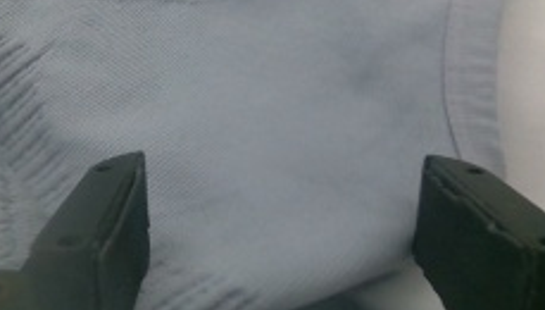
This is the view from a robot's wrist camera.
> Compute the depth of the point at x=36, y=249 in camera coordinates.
Roughly 6.6 centimetres.
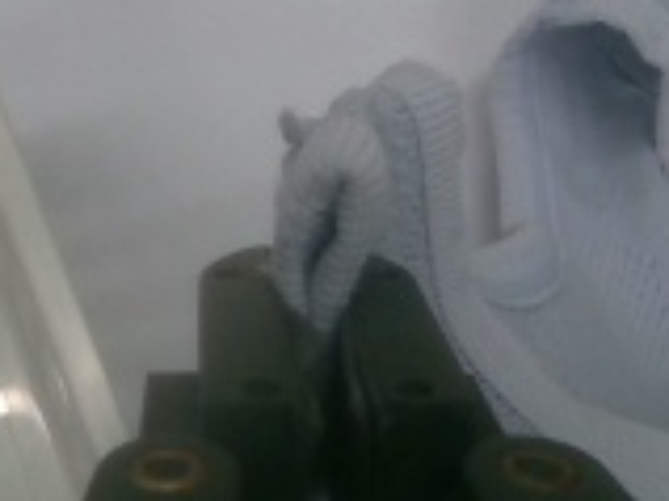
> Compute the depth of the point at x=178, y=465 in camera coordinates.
Roughly 7.3 centimetres.
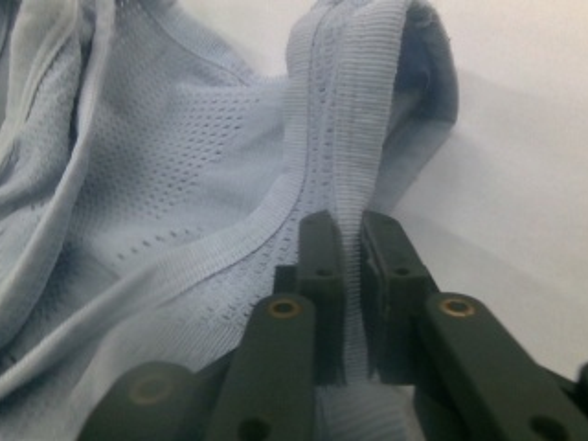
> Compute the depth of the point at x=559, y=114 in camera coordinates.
Roughly 13.2 centimetres.
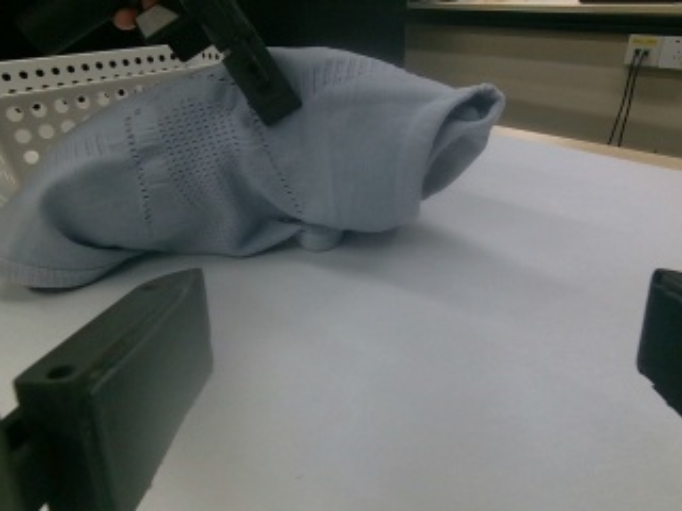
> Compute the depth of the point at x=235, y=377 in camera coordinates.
Roughly 20.5 centimetres.
